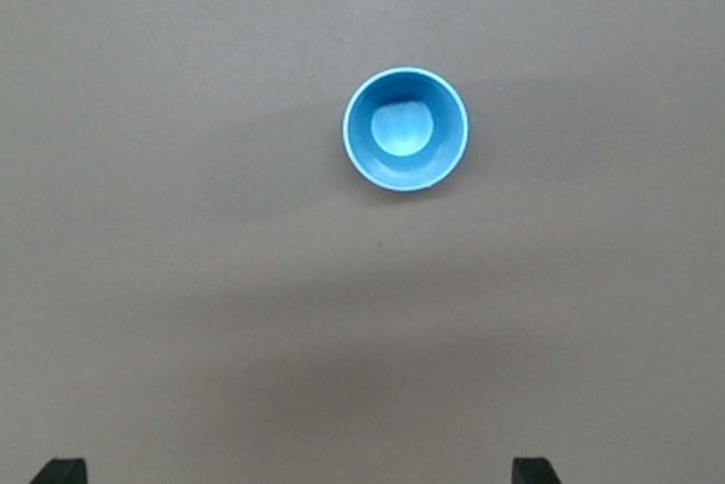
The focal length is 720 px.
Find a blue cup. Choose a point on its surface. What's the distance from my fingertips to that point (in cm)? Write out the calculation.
Where the fingertips would meet: at (301, 474), depth ~ 16.4 cm
Blue cup: at (405, 128), depth ~ 56.7 cm
Ahead = object depth - fingertip depth = 56.7 - 16.4 = 40.3 cm
Right of the fingertips ~ 5.6 cm
Down from the fingertips ~ -12.0 cm
Straight-line distance = sqrt(ahead**2 + right**2 + down**2) = sqrt(40.3**2 + 5.6**2 + (-12.0)**2) = 42.4 cm
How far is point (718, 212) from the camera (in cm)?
56.9
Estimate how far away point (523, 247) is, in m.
0.58
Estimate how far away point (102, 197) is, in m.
0.58
